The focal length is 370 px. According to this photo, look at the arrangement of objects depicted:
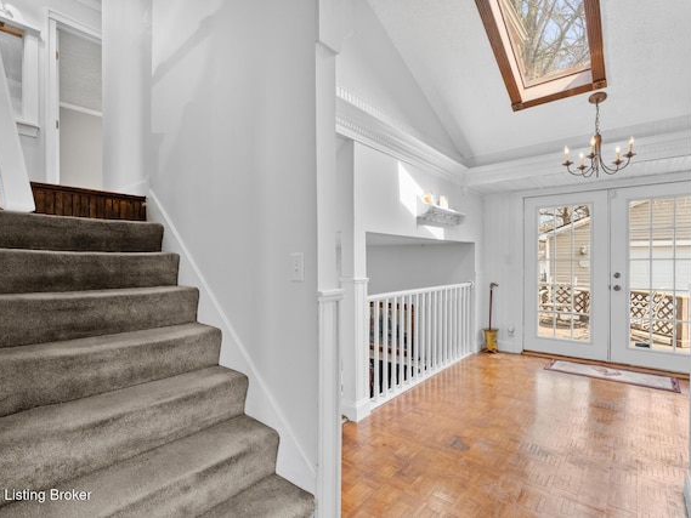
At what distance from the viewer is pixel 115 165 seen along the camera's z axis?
10.2 feet

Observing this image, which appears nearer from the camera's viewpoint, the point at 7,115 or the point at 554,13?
the point at 7,115

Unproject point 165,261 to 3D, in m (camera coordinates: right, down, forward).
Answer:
(-1.08, 0.01, 2.22)

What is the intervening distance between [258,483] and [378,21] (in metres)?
3.64

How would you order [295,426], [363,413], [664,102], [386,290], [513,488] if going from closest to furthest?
[295,426]
[513,488]
[363,413]
[664,102]
[386,290]

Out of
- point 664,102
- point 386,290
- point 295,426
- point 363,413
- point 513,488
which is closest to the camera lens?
point 295,426

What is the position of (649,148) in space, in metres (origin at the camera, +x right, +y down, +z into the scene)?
(2.84, -1.04, 3.48)

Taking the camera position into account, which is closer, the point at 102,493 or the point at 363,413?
the point at 102,493

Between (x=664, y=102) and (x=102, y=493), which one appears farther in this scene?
(x=664, y=102)

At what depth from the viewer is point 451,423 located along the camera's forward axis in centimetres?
270

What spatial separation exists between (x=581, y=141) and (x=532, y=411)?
2.89 m

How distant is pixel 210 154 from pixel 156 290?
2.67ft

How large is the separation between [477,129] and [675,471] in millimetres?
3465

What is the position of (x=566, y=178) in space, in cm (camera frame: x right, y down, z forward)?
(250, -91, 421)

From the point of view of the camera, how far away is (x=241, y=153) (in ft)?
6.24

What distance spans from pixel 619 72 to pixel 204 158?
362 cm

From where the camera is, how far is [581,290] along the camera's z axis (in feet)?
14.8

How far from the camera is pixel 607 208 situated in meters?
4.32

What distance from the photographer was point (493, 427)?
8.66 feet

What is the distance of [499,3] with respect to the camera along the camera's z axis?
3171 millimetres

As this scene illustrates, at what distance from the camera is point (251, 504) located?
146 cm

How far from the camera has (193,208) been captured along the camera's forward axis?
223 centimetres

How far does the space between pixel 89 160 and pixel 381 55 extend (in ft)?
11.2
